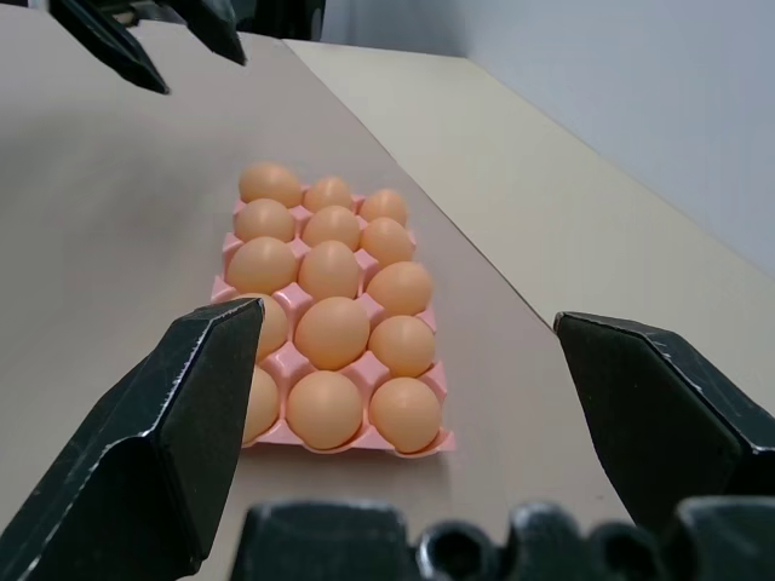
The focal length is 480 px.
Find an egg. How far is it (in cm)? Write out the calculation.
Location: (323, 414)
Edges: (299, 383), (352, 436)
Span in pixels = sqrt((352 - 299)^2 + (436 - 383)^2) = 75 px
Actual span: about 3.8 cm
Distance from the camera = focal length * actual span / span in pixels = 480 * 3.8 / 75 = 24.3 cm
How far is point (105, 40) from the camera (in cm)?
25.2
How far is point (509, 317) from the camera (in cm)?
37.6
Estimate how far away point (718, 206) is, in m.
0.574
